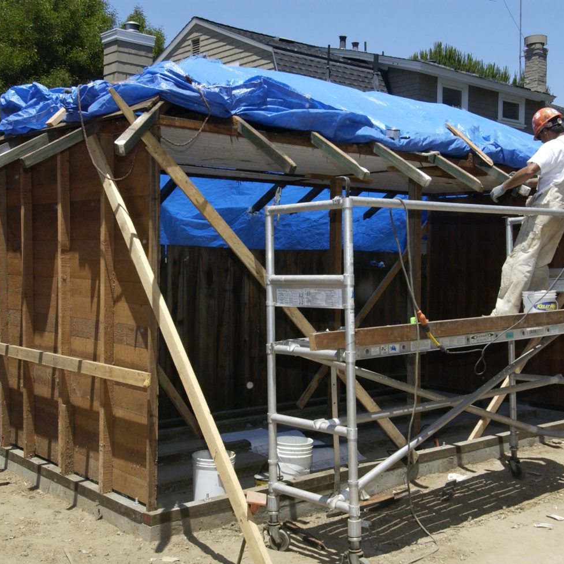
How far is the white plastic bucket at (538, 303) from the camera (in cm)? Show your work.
Edge pixels: (522, 302), (557, 300)
True size ≈ 29.8 cm
Size in the image = √((557 − 522)² + (302 − 300)²) = 35 px
Focal length ≈ 730 px
Distance = focal length × true size ÷ size in the image = 730 × 29.8 ÷ 35 = 621.5 cm
